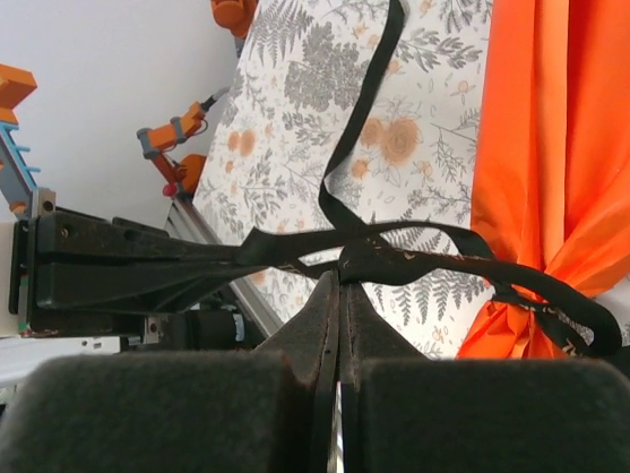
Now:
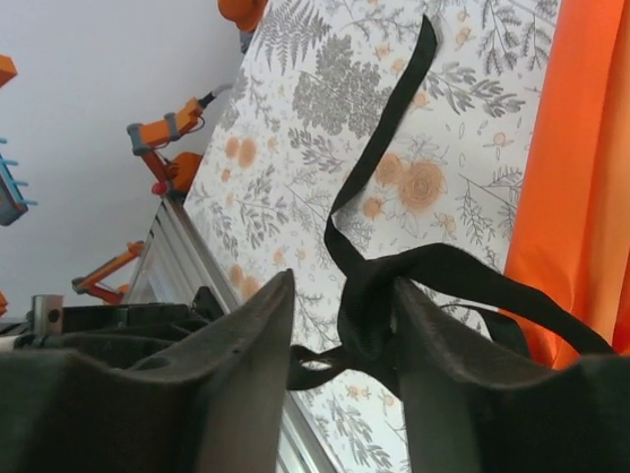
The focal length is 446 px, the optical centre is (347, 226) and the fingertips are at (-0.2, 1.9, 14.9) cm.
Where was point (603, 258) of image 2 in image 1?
[548, 163]
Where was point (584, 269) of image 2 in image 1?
[532, 172]
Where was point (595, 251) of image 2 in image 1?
[542, 159]
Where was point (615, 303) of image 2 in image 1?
[562, 198]
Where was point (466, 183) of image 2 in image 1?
[438, 130]
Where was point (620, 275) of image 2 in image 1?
[562, 173]
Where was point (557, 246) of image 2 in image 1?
[511, 162]
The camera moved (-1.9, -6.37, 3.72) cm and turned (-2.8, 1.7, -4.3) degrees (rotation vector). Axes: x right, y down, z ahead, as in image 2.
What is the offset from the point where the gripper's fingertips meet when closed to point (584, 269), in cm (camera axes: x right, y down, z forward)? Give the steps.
Match in image 1: (532, 172)
Lens distortion: small
Without the rotation = (532, 172) rotated by (2.8, -1.7, 4.3) degrees = (522, 164)
Shift in y = 164 - 269 = -105 px
Pixels from centre = 164 - 226 = -62 px
Depth = (focal length · move down - pixels from centre · move ahead) / shift = (446 · (-6.37) - (-62) · 3.72) / (-105) = (-2841.02 - (-230.64)) / (-105) = -2610.38 / (-105) = 24.9 cm
Right of the camera = (x - centre x) · depth / focal length = (584 - 347) · 24.9 / 446 = 13.2 cm
Down from the camera = (y - centre y) · depth / focal length = (269 - 226) · 24.9 / 446 = 2.4 cm
Offset = (right, down, depth) - fingertips = (13.2, 2.4, 24.9) - (-0.2, 1.9, 14.9) = (13.4, 0.5, 10.0) cm
Between the fingers? no
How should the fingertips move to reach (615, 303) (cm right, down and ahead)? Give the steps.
Match in image 1: (562, 198)
Lens distortion: small
Without the rotation = (562, 198) rotated by (2.8, -1.7, 4.3) degrees = (549, 192)
Shift in y = 192 - 303 = -111 px
Pixels from centre = 192 - 226 = -34 px
Depth = (focal length · move down - pixels from centre · move ahead) / shift = (446 · (-6.37) - (-34) · 3.72) / (-111) = (-2841.02 - (-126.48)) / (-111) = -2714.54 / (-111) = 24.5 cm
Right of the camera ≈ 15.0 cm
Down from the camera ≈ 4.3 cm
Offset = (right, down, depth) - fingertips = (15.0, 4.3, 24.5) - (-0.2, 1.9, 14.9) = (15.2, 2.4, 9.6) cm
Between the fingers? no
